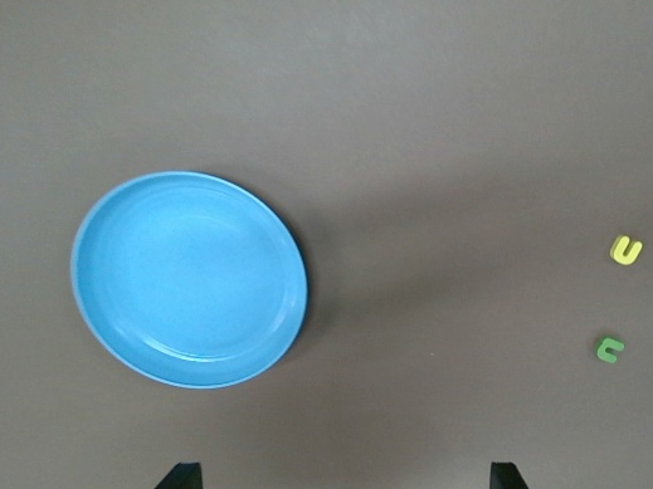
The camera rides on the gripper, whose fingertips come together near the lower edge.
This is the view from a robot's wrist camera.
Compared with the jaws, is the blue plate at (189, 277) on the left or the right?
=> Left
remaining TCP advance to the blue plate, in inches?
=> Roughly 10.9 inches
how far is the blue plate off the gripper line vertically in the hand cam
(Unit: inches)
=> 1.9 inches up
